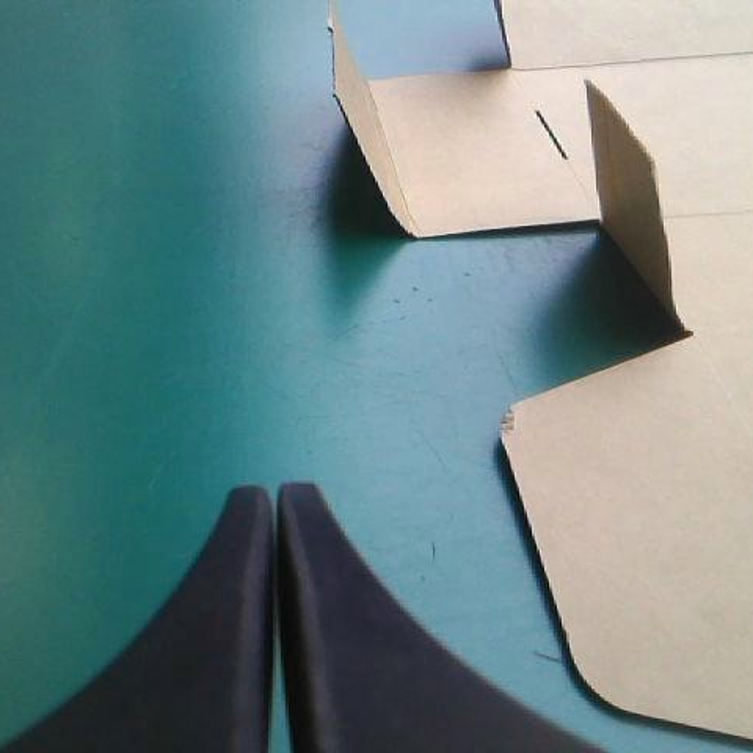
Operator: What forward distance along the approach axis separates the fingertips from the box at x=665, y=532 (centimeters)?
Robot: I'd say 14.6 cm.
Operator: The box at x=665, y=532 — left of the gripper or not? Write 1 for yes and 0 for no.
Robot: 0
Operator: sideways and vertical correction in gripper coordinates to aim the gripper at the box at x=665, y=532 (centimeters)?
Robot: It's 14.9 cm right and 10.0 cm down.
